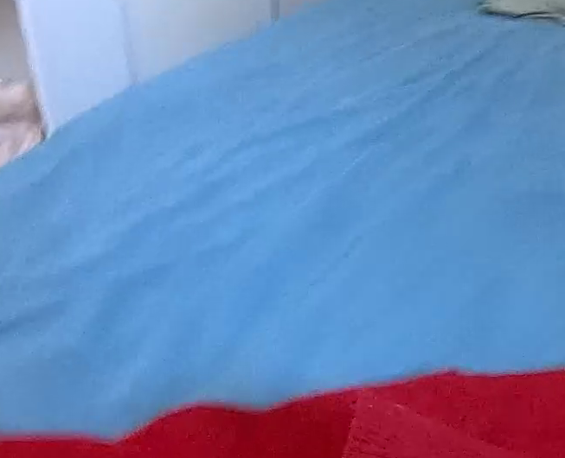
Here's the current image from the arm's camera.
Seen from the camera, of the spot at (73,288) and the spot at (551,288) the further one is the spot at (73,288).
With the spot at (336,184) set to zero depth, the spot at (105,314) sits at -9.8 centimeters.
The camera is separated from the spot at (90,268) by 38.5 centimeters.
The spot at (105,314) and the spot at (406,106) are 34.3 centimeters apart.
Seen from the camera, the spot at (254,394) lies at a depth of 27.2 centimeters.
